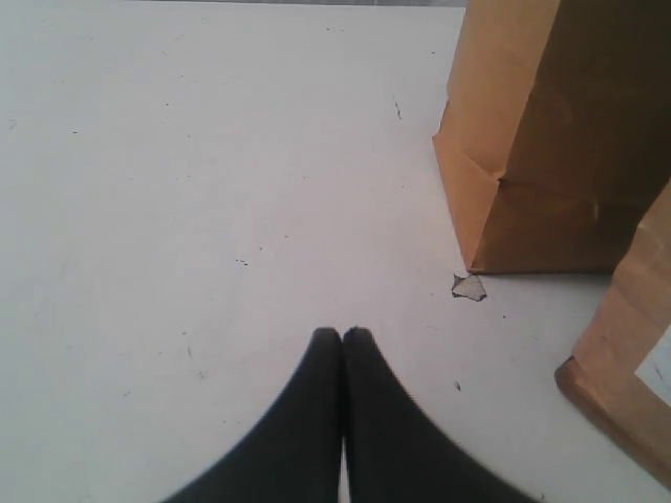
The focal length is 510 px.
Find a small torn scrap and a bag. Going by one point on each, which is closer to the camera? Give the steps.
Small torn scrap: pixel (469, 288), depth ≈ 31.3 cm
Bag: pixel (550, 137), depth ≈ 25.5 cm
Depths: 25.5 < 31.3
Answer: bag
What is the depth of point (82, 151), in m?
0.413
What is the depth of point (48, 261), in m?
0.321
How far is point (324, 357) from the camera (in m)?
0.099
